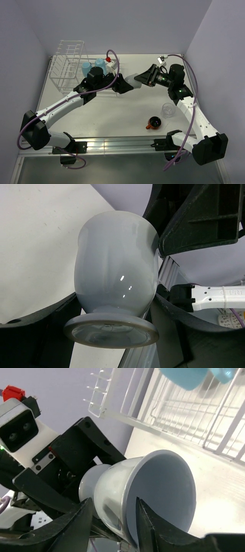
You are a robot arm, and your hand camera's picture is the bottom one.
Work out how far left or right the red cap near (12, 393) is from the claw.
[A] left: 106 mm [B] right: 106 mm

[A]

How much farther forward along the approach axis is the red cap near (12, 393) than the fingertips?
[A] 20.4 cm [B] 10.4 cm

[B]

